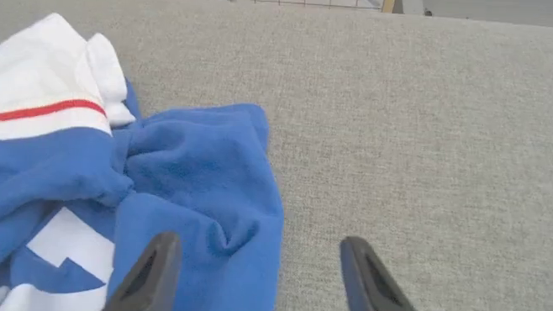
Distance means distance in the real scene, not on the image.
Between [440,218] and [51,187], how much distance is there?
17.3 centimetres

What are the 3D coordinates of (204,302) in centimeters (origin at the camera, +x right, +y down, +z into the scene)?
(-2.8, 5.8, 15.8)

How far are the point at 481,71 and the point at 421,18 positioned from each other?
0.243 feet

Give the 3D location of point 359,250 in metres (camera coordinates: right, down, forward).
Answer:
(0.020, 0.023, 0.100)

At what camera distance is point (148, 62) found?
282mm

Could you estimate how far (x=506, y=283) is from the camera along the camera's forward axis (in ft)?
0.59

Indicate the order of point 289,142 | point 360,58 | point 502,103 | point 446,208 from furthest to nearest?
point 360,58, point 502,103, point 289,142, point 446,208

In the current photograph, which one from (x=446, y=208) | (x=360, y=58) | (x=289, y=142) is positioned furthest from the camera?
(x=360, y=58)

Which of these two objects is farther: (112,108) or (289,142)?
(289,142)

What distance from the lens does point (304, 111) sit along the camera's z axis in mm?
251

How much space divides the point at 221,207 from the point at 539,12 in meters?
1.05

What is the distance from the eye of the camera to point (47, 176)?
0.16 m

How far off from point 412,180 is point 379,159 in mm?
20

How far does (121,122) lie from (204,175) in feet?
0.19

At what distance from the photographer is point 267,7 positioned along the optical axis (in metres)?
0.34

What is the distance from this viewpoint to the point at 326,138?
0.772 ft

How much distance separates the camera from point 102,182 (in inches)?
6.49

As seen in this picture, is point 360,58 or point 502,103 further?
point 360,58

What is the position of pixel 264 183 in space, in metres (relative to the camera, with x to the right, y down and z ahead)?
(-0.005, 0.012, 0.182)

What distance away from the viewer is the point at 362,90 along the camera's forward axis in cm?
26.5

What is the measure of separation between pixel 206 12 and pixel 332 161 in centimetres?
18.2

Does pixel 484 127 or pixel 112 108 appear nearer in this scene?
pixel 112 108

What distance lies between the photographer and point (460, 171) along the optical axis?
221 millimetres
